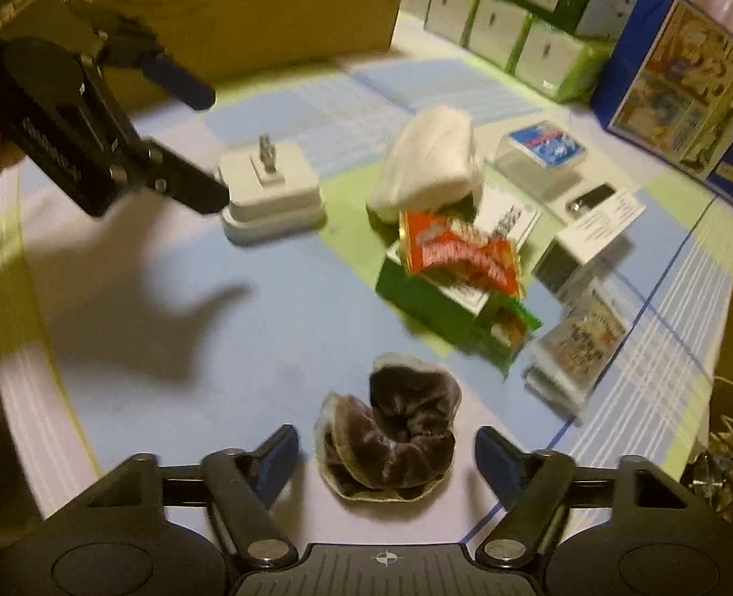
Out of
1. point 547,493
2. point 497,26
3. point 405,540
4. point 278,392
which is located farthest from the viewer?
point 497,26

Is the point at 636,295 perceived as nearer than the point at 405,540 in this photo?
No

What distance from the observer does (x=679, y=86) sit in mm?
333

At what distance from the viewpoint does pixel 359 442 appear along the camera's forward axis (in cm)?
13.9

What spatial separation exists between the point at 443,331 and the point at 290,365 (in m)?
0.080

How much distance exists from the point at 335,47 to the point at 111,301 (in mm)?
369

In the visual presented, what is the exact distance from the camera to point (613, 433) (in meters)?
0.193

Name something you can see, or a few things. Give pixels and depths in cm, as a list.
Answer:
- dark velvet scrunchie (393, 436): 14.9 cm

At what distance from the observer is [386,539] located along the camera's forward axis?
0.151m

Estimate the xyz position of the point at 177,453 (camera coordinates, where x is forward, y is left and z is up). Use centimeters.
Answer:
(16.0, 8.7, -6.8)

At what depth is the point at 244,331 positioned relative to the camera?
0.199m

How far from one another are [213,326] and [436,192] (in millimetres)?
135

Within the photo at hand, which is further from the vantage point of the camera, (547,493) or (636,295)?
(636,295)

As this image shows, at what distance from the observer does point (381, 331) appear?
210mm

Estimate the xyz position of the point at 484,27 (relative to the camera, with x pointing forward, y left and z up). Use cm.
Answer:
(44.8, -15.4, 37.6)

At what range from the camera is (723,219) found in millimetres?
388

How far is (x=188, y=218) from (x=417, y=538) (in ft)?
0.732

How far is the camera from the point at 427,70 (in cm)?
42.2
